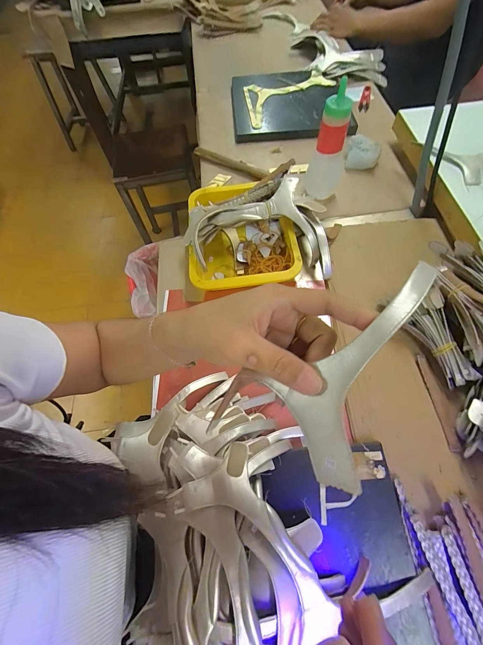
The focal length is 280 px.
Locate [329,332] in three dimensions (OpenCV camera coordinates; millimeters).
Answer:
(60, 7, 193)

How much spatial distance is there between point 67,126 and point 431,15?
220.8 cm

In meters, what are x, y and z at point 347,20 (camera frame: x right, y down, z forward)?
(0.338, -0.957, 0.903)

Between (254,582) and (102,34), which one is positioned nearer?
(254,582)

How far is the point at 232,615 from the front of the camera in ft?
0.872

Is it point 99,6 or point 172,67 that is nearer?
point 99,6

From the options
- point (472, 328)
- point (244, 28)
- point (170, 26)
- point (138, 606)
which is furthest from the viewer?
point (170, 26)

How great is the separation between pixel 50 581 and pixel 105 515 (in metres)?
0.047

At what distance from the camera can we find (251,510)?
0.299 meters

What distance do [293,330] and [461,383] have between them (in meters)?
0.339

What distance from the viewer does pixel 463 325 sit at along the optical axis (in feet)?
1.350

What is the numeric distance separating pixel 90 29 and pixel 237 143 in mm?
1031

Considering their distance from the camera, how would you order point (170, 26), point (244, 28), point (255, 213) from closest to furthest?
point (255, 213)
point (244, 28)
point (170, 26)

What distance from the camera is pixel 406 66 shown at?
3.116 ft

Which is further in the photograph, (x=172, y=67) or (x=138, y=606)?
(x=172, y=67)

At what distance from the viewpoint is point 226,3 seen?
3.529ft

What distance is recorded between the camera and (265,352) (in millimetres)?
179

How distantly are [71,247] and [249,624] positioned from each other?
5.598 ft

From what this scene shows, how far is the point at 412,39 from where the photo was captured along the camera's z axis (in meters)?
0.891

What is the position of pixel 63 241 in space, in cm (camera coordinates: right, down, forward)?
(-95.8, -43.6, 152.8)

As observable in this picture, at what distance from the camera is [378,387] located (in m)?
0.441

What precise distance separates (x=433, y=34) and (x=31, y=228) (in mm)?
1870

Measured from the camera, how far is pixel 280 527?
0.295 m
